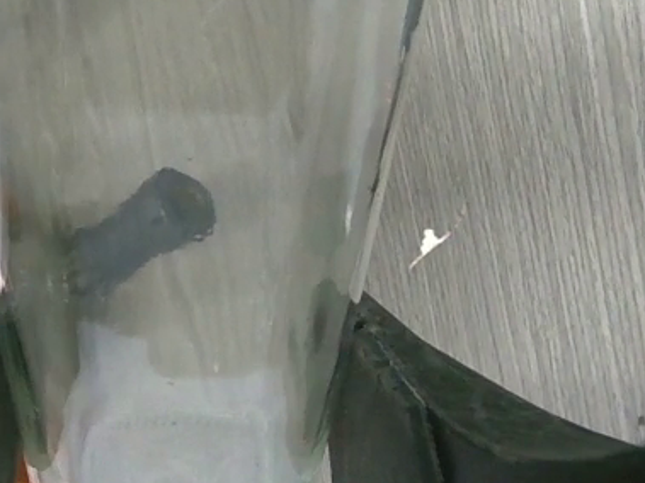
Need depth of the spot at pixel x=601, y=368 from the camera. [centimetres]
32.4 centimetres
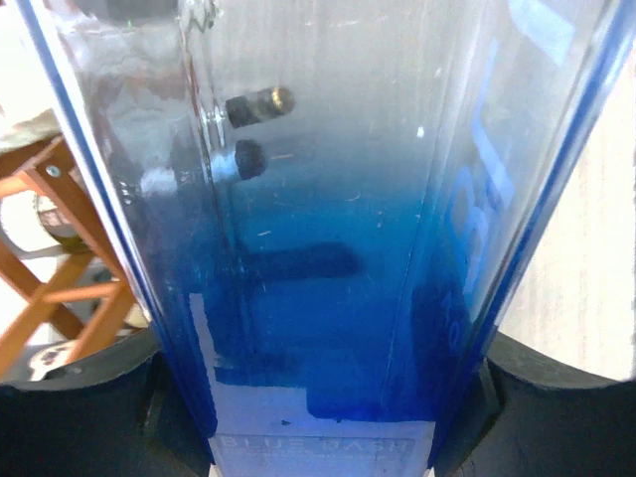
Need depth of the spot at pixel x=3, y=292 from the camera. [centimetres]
59.4 centimetres
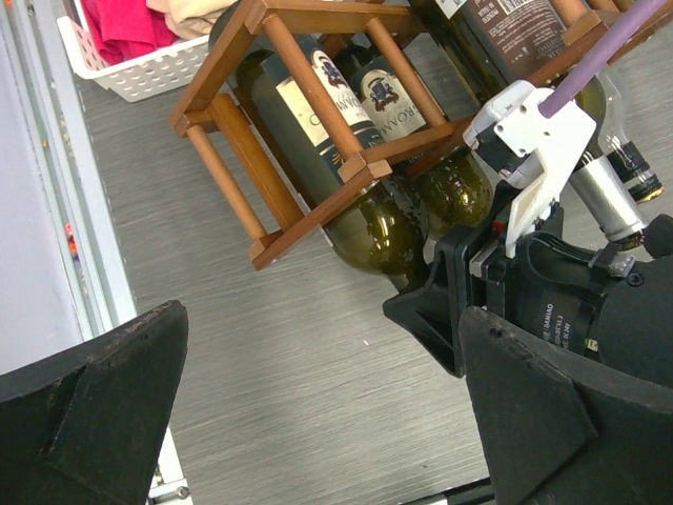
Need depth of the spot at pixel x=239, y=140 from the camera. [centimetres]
32.9 centimetres
